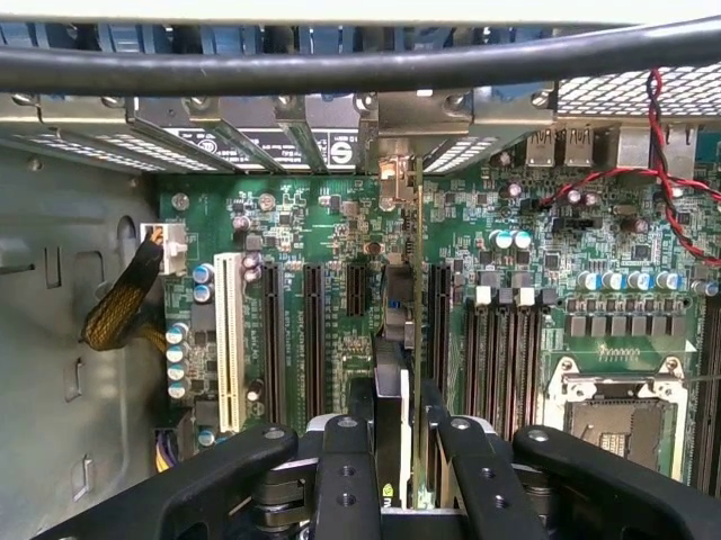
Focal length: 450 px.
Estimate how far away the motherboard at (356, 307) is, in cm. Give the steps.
Real size ≈ 27.5 cm
Opposite edges: (166, 295), (704, 329)
Apparent size = sqrt((704 - 166)^2 + (329 - 295)^2) = 539 px
Distance = focal length * real size / apparent size = 450 * 27.5 / 539 = 23.0 cm
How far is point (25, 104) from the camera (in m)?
0.102
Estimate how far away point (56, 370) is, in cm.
15.3
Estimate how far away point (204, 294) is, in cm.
21.3
